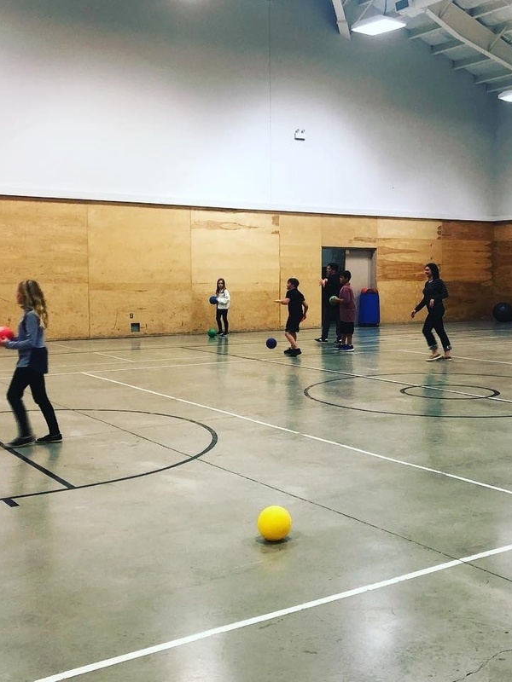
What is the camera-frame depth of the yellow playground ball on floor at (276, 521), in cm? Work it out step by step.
Opposite edges: (274, 505), (274, 542)
Real size across the line of sight ≈ 24.1 cm
Apparent size = 542 − 505 = 37 px
Focal length ≈ 770 px
Distance from the camera = focal length × real size ÷ apparent size = 770 × 24.1 ÷ 37 = 501.5 cm
